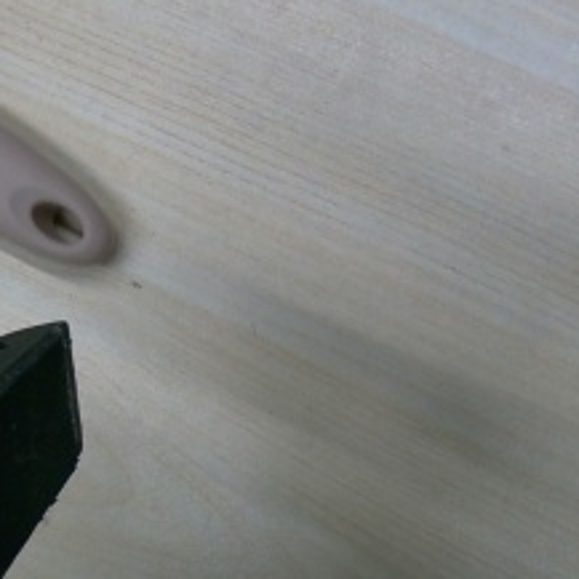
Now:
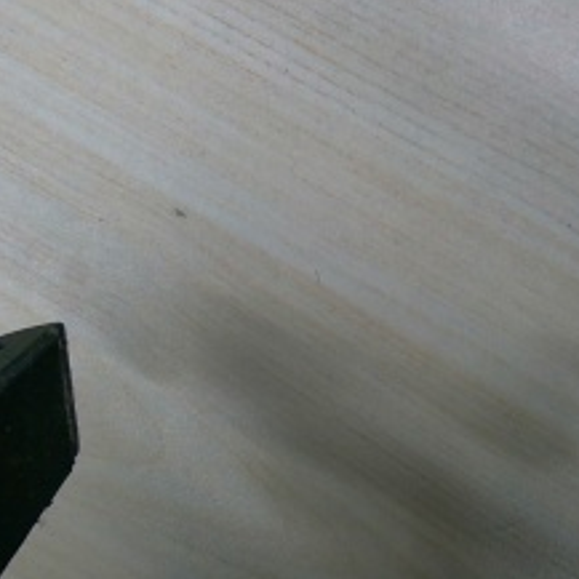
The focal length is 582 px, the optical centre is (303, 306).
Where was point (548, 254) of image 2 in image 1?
[439, 293]
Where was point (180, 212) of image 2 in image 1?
[136, 283]
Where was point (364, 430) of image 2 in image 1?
[304, 457]
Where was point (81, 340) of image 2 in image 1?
hidden
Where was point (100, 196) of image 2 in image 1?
[68, 275]
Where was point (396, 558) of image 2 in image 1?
[343, 571]
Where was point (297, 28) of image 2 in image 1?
[221, 131]
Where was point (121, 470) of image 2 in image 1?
[96, 514]
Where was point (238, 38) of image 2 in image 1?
[176, 142]
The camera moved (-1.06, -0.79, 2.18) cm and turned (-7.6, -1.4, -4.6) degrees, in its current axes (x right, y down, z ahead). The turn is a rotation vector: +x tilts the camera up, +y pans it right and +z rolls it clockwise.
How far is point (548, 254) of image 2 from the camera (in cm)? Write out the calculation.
In image 1: (439, 293)
Lens distortion: small
Without the rotation = (439, 293) rotated by (7.6, 1.4, 4.6) degrees = (459, 227)
Shift in x = 459 - 548 = -89 px
Pixels from centre = 459 - 303 = 156 px
Depth = (focal length * move right - pixels from centre * move ahead) / shift = (582 * (-1.06) - 156 * 2.18) / (-89) = (-616.92 - 340.08) / (-89) = -957 / (-89) = 10.8 cm
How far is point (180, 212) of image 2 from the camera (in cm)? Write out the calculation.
In image 1: (136, 283)
Lens distortion: small
Without the rotation = (136, 283) rotated by (7.6, 1.4, 4.6) degrees = (154, 192)
Shift in x = 154 - 180 = -26 px
Pixels from centre = 154 - 303 = -149 px
Depth = (focal length * move right - pixels from centre * move ahead) / shift = (582 * (-1.06) - (-149) * 2.18) / (-26) = (-616.92 - (-324.82)) / (-26) = -292.1 / (-26) = 11.2 cm
